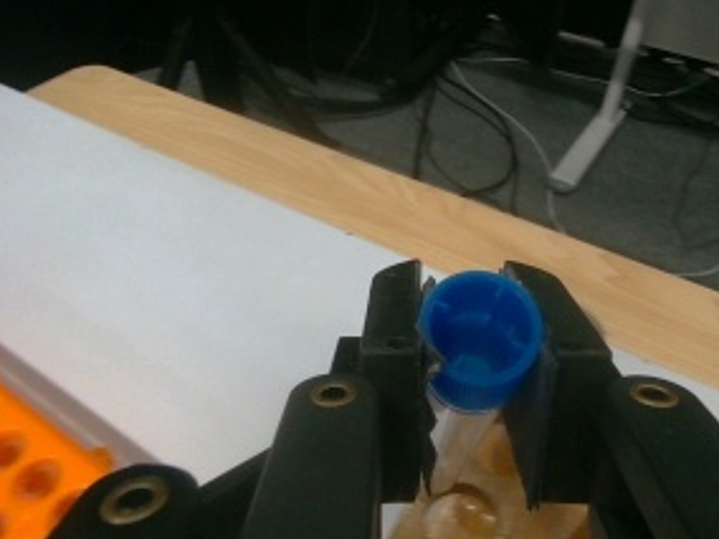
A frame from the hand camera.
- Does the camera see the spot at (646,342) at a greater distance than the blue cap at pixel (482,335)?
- Yep
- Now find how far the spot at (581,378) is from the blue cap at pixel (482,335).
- In the real scene, the blue cap at pixel (482,335) and the spot at (581,378) are separated by 2.3cm, point to point.
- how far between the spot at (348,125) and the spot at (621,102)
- distance from the spot at (348,125) to the spot at (621,102) is roughly 80.3cm
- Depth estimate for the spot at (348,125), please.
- From where the picture was taken, the spot at (348,125) is about 163.5cm away.
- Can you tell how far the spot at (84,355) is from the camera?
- In this image, the depth of the spot at (84,355) is roughly 31.9cm.
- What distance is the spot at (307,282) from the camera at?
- In this image, the depth of the spot at (307,282) is roughly 34.7cm.
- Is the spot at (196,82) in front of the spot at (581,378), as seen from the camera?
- Nope
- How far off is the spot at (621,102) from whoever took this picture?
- The z-distance from the camera to the spot at (621,102) is 155.1cm.
